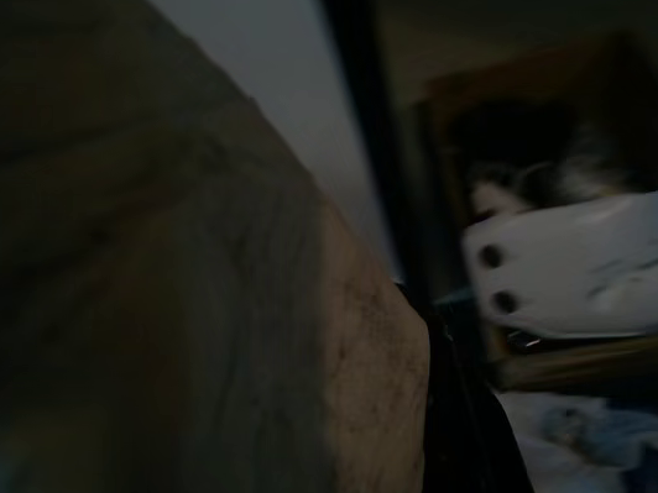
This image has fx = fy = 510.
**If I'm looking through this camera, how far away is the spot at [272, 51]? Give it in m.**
0.340 metres

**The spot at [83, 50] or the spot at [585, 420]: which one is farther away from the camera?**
the spot at [585, 420]

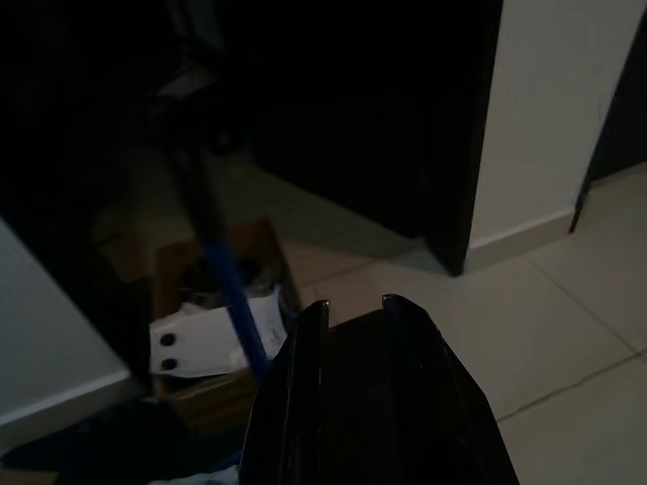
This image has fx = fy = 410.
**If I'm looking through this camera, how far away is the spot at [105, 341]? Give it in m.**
0.787 metres

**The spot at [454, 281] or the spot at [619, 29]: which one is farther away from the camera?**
the spot at [454, 281]

